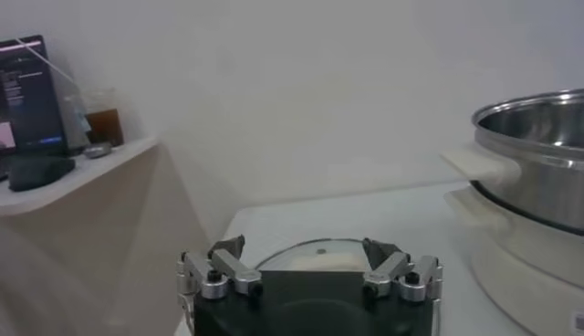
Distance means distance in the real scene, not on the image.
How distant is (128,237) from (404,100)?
2.584ft

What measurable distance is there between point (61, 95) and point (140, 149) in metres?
0.23

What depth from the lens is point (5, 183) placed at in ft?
1.70

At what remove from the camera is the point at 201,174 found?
2.431ft

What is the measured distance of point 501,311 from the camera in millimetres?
360

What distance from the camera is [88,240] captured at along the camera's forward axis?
0.83 m

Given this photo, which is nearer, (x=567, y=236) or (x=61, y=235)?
(x=567, y=236)

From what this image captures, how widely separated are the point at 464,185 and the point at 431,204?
0.357 feet

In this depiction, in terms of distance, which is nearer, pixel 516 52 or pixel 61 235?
pixel 516 52

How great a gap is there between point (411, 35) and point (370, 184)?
1.086ft

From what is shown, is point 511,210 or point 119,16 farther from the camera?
point 119,16

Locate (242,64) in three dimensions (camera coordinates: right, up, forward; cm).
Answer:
(-11.2, 22.8, 65.3)

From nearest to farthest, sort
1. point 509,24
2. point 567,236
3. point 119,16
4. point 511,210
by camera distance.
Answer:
point 567,236 < point 511,210 < point 509,24 < point 119,16

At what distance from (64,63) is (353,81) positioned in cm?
66.1

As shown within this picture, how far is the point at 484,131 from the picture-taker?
1.038 feet

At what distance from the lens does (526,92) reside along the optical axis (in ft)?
2.02

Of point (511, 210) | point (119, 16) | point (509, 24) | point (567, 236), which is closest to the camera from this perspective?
point (567, 236)

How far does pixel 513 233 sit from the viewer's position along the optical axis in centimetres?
30.6

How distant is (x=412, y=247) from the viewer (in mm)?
499

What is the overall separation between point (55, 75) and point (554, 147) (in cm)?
88.8

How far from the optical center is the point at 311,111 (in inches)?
26.42

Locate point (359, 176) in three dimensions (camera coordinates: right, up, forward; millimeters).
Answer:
(156, -17, 706)

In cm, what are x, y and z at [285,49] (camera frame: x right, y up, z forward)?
(-1.8, 25.4, 63.6)
